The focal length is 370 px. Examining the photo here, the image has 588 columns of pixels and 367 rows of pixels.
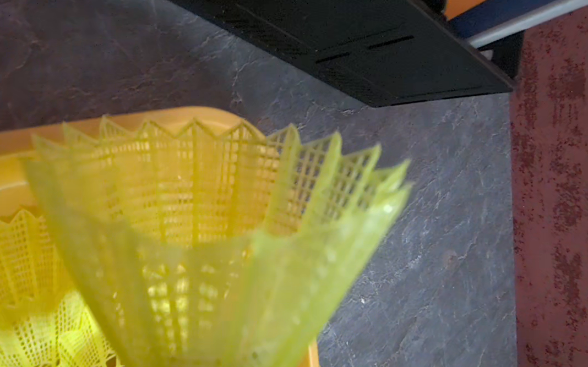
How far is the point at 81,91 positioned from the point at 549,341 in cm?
63.5

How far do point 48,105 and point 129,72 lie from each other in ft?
0.137

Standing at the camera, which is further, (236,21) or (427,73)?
(427,73)

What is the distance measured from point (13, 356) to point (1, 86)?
0.099 metres

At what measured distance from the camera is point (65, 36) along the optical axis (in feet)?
0.478

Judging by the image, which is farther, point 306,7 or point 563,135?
point 563,135

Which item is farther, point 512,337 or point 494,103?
point 512,337

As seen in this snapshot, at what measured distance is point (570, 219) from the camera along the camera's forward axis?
0.535 meters

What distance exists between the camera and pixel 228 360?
0.202 ft

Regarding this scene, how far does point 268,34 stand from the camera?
0.208 metres

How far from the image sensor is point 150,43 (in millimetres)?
175

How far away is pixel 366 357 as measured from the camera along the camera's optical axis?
32.3 cm

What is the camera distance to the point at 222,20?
0.195 meters

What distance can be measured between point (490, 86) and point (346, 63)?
80 millimetres

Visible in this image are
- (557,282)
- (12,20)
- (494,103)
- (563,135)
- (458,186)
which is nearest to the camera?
(12,20)

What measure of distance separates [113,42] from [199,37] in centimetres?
4.9

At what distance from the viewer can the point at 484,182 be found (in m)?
0.449

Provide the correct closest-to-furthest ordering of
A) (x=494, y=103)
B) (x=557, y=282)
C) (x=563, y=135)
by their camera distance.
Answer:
(x=494, y=103) < (x=563, y=135) < (x=557, y=282)

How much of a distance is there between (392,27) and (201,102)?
99mm

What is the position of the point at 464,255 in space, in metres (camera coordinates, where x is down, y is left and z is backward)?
(0.066, -0.160, -0.427)

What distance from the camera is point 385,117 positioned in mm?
321

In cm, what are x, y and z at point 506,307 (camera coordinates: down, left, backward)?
(13.2, -23.1, -50.6)

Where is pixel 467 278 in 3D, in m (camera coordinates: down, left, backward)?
(0.089, -0.165, -0.434)
